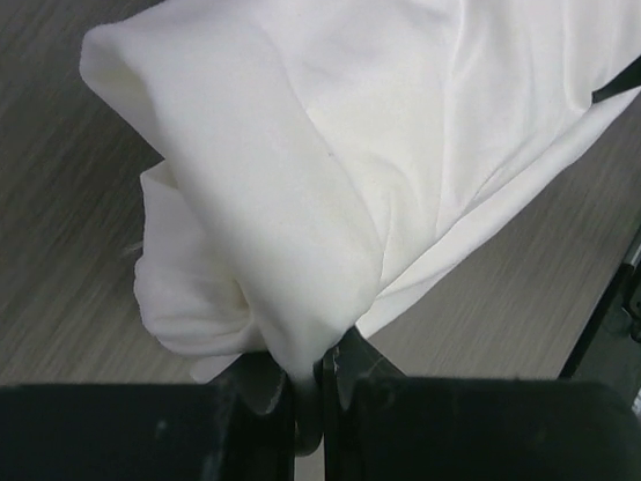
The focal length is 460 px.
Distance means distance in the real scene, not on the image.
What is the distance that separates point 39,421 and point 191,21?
0.088m

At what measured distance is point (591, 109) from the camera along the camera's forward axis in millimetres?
168

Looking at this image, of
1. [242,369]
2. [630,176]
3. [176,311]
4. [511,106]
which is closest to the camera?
[242,369]

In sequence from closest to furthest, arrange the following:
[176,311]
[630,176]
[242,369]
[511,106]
1. [242,369]
2. [176,311]
3. [511,106]
4. [630,176]

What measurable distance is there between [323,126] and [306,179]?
0.052 ft

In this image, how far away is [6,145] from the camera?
0.246 m

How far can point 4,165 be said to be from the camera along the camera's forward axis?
24.7 centimetres

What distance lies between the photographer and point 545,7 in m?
0.141

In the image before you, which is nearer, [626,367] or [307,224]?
[307,224]

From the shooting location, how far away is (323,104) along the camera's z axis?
107mm

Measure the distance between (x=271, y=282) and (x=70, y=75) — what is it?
23.1cm

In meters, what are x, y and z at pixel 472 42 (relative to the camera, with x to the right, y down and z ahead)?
(0.044, -0.058, 0.133)

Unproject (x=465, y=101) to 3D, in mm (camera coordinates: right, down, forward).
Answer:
(42, -40, 130)

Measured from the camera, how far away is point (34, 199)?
0.254 meters

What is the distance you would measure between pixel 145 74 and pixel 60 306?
0.729ft

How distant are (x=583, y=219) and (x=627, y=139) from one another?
9.7cm

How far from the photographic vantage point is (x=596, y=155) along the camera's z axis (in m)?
0.434

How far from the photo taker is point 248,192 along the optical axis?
0.092 m

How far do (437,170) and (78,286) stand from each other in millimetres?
230

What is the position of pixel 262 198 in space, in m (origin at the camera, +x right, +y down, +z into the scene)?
(-0.012, -0.009, 0.093)

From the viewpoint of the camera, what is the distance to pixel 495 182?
139 millimetres

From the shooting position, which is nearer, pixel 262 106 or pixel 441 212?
pixel 262 106

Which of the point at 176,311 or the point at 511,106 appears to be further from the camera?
the point at 511,106
